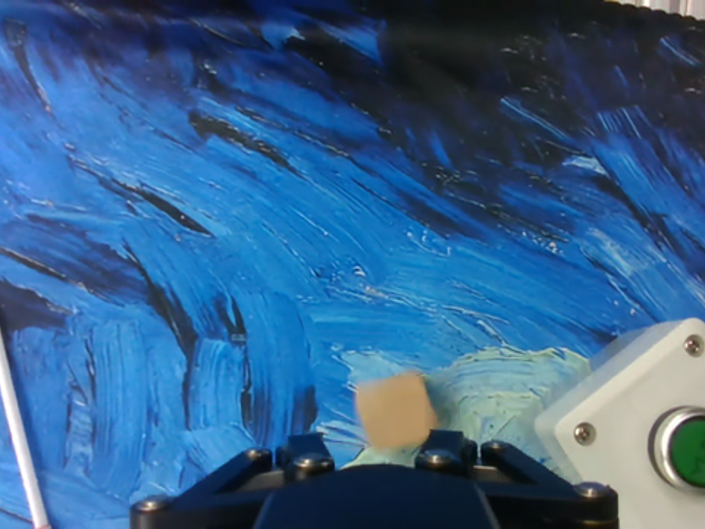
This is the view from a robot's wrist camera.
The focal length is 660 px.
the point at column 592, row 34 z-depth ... 0.335 metres.
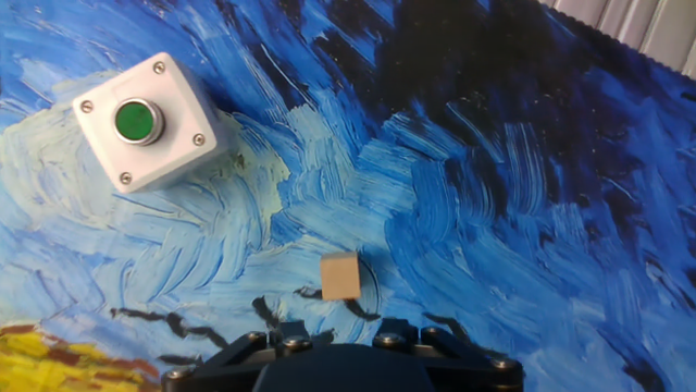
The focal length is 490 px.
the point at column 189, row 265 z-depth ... 0.387 metres.
